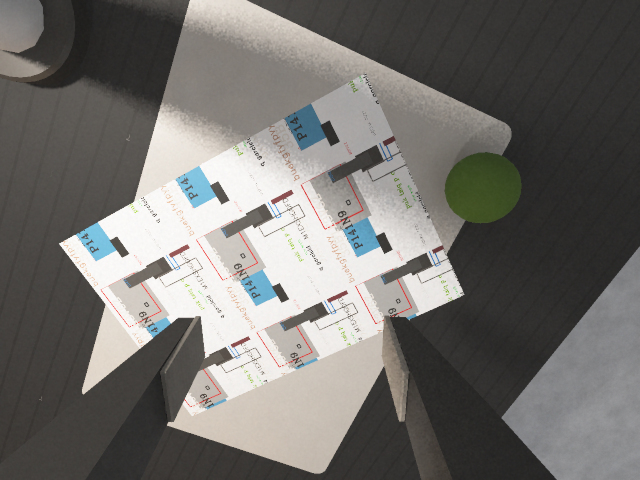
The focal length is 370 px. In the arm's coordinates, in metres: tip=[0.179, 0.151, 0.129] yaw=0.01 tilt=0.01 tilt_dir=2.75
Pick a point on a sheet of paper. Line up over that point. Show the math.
Sheet of paper: pixel (275, 247)
Where the gripper would land: (308, 217)
Error right in the picture ~ -0.029 m
Error up in the picture ~ -0.027 m
Picture right, in the arm's axes = (cos(yaw), sin(yaw)) = (cos(0.01), sin(0.01)) = (1.000, 0.010)
Picture up, in the arm's axes = (-sin(yaw), cos(yaw)) = (-0.010, 1.000)
Move = error right * picture right + error up * picture up = -0.029 * (1.000, 0.010) + (-0.027) * (-0.010, 1.000) = (-0.029, -0.027) m
Target = tip + move = (0.179, 0.151) + (-0.029, -0.027) = (0.150, 0.124) m
Length of the move = sqrt((-0.029)**2 + (-0.027)**2) = 0.040 m
Lined up already (within 0.02 m)? 0.040 >= 0.02, so no
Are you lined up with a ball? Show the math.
Ball: pixel (483, 187)
Where the gripper would land: (308, 217)
Error right in the picture ~ 0.123 m
Error up in the picture ~ 0.035 m
Picture right, in the arm's axes = (cos(yaw), sin(yaw)) = (cos(0.01), sin(0.01)) = (1.000, 0.010)
Picture up, in the arm's axes = (-sin(yaw), cos(yaw)) = (-0.010, 1.000)
Move = error right * picture right + error up * picture up = 0.123 * (1.000, 0.010) + 0.035 * (-0.010, 1.000) = (0.123, 0.036) m
Target = tip + move = (0.179, 0.151) + (0.123, 0.036) = (0.302, 0.187) m
Length of the move = sqrt(0.123**2 + 0.036**2) = 0.128 m
Lined up (within 0.02 m)? 0.128 >= 0.02, so no
